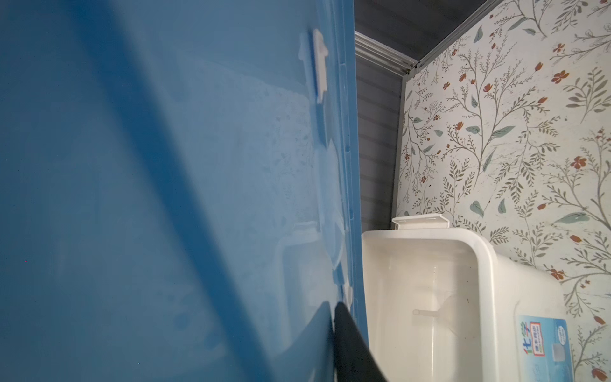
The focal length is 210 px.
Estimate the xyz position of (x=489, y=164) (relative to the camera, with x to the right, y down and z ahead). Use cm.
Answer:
(32.4, -4.3, 37.6)

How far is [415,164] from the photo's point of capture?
0.545 m

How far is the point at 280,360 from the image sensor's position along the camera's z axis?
8.6 cm

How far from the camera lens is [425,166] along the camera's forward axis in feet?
1.684

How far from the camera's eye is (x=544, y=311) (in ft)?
0.774

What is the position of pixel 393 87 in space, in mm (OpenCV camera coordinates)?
(284, -315, 694)

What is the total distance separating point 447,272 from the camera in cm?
40.5

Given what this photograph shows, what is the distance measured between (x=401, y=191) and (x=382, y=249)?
223mm

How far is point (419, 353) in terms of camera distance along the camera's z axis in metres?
0.396

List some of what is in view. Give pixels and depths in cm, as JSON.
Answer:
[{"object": "white bin", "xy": [523, 291], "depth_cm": 22.7}, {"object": "blue sticker", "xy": [542, 346], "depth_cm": 22.2}]

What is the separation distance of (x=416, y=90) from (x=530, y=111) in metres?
0.308

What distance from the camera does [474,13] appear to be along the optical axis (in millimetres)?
506

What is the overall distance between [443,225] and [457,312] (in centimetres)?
19.5

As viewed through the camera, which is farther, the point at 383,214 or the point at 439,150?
the point at 383,214

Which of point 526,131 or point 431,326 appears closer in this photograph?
point 526,131

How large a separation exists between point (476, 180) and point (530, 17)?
0.881ft

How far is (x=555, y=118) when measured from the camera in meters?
0.305

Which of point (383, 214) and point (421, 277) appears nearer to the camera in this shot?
point (421, 277)
